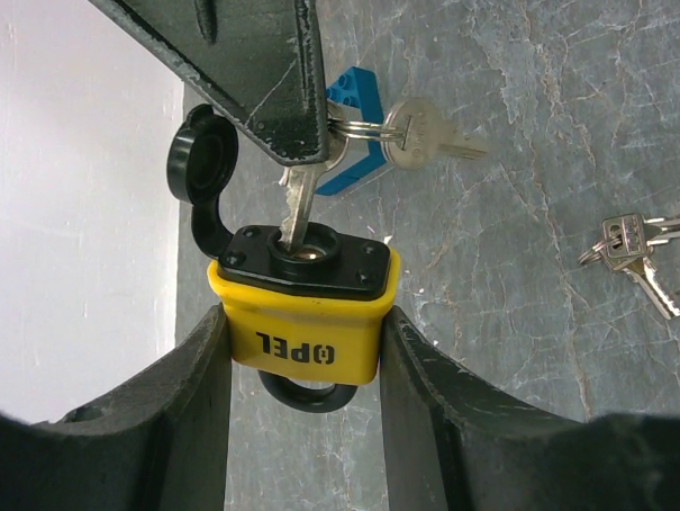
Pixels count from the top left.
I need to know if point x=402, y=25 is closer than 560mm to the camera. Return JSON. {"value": true}
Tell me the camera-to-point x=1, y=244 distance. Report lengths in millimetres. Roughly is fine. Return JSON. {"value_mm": 515}
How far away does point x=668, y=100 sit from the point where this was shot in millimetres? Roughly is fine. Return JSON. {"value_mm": 196}
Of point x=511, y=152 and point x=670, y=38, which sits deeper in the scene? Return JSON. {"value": "point x=511, y=152"}
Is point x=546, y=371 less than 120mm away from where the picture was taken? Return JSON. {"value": false}
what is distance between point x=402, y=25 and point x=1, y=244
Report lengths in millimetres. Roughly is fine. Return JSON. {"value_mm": 482}
